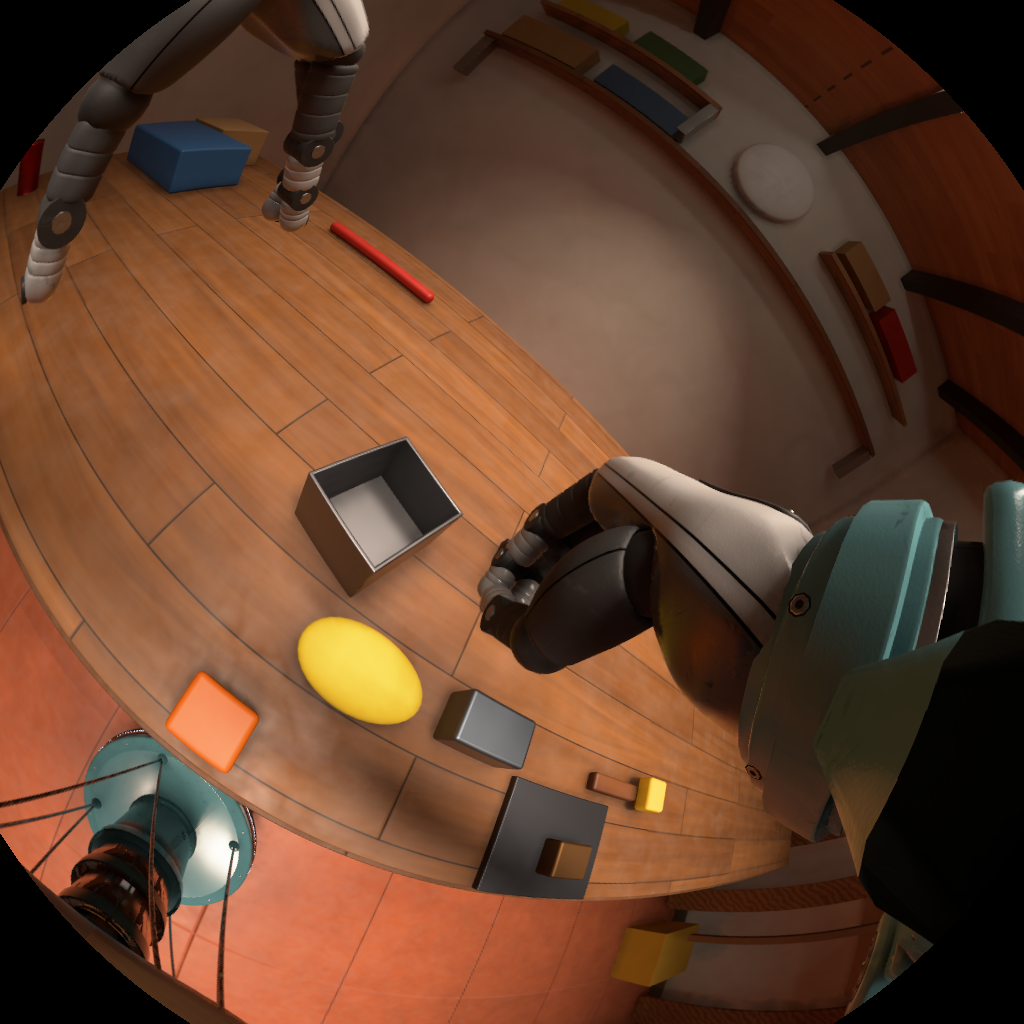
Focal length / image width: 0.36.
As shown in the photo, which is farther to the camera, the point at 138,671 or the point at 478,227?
the point at 478,227

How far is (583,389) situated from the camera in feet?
8.487

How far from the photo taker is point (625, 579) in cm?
8.3

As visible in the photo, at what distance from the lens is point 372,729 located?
0.287m

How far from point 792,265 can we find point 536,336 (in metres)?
1.941

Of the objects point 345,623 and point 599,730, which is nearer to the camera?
point 345,623

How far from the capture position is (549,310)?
89.71 inches

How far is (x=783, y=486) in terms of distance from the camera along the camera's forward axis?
8.141 ft

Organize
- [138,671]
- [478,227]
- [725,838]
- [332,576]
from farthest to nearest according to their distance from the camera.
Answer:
[478,227]
[725,838]
[332,576]
[138,671]

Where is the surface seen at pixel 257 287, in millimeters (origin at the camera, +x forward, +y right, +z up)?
(423, -427, 376)

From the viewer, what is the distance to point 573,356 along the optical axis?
8.031 feet

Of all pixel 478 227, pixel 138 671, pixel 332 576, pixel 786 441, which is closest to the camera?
pixel 138 671

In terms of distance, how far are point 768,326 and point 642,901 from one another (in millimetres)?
3691

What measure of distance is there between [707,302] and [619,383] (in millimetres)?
891

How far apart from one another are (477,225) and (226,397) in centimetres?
249.2

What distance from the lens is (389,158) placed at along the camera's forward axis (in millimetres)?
1701

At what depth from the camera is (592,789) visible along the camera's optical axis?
1.259 feet

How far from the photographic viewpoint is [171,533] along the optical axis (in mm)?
237

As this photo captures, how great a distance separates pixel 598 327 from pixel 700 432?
3.613 feet

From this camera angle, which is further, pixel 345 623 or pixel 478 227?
pixel 478 227

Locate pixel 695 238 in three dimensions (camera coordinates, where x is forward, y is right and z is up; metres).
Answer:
(1.649, 1.167, 1.739)

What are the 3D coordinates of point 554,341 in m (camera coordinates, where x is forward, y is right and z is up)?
(2.417, 0.306, 1.227)

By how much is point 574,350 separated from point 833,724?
8.867 feet
